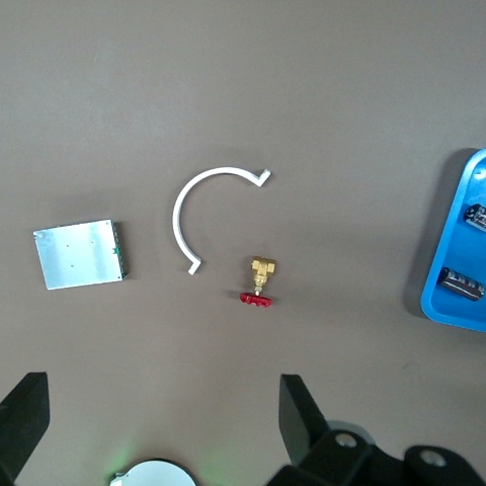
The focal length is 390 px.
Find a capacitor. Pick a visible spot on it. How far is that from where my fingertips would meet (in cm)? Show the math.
Where the fingertips would meet: at (163, 395), depth ~ 16.4 cm
Capacitor: at (450, 278), depth ~ 58.2 cm
Ahead = object depth - fingertip depth = 58.2 - 16.4 = 41.8 cm
Right of the fingertips ~ 40.1 cm
Down from the fingertips ~ -1.5 cm
Straight-line distance = sqrt(ahead**2 + right**2 + down**2) = sqrt(41.8**2 + 40.1**2 + (-1.5)**2) = 57.9 cm
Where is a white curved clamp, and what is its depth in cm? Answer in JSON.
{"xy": [249, 176], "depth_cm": 58.4}
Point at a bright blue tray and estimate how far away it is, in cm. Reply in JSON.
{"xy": [476, 253], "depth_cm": 59.3}
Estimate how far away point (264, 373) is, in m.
0.67
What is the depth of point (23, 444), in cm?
12.9
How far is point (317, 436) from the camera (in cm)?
11.3
